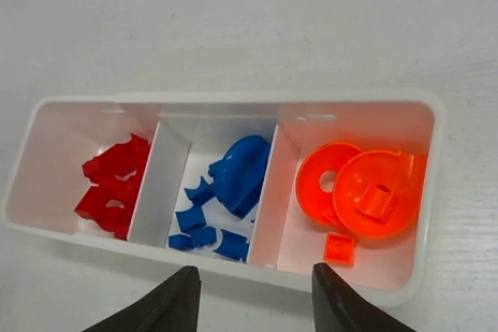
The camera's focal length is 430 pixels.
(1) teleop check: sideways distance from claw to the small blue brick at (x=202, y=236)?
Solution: left 3.9 centimeters
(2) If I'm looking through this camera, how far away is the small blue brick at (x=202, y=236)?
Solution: 28.0 centimeters
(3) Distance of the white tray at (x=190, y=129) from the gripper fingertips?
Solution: 16.3 centimeters
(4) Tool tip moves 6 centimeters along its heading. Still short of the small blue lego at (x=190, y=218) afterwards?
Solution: yes
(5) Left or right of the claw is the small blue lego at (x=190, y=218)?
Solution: left
